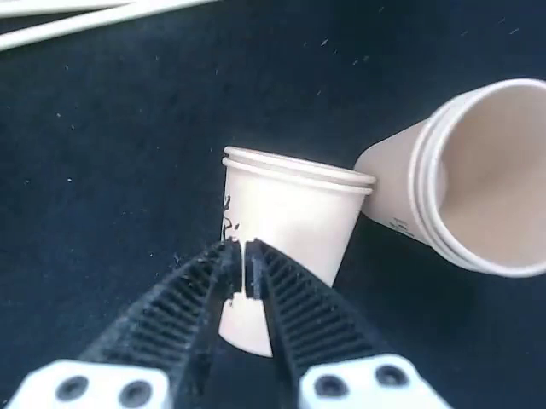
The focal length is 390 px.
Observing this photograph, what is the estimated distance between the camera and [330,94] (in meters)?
0.227

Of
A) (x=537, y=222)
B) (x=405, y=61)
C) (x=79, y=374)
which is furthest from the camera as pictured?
(x=405, y=61)

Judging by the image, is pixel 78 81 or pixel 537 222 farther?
pixel 78 81

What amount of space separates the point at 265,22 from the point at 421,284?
0.594 ft

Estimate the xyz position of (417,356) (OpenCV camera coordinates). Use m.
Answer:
(0.093, 0.098, 0.241)

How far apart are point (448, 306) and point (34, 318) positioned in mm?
238

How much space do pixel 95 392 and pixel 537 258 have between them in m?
0.153

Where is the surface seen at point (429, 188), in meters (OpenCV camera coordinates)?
(0.058, -0.004, 0.139)

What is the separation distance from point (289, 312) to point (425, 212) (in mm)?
72

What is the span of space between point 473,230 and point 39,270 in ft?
0.728

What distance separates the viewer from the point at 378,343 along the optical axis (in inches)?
3.49

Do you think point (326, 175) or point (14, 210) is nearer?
point (326, 175)

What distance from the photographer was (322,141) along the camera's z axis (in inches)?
8.92

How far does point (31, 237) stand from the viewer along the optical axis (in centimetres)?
20.2

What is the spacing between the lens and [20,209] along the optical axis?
201 millimetres

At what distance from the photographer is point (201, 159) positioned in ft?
0.707

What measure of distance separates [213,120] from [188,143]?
0.019 metres

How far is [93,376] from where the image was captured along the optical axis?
76 millimetres

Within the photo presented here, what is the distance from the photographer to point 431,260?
0.790ft

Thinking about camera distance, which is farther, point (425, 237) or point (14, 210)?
point (14, 210)

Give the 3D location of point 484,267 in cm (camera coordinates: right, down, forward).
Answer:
(7.9, 2.5, 14.3)

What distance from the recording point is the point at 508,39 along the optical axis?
9.64 inches

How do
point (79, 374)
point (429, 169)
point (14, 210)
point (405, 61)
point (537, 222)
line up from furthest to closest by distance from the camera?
point (405, 61), point (14, 210), point (537, 222), point (429, 169), point (79, 374)
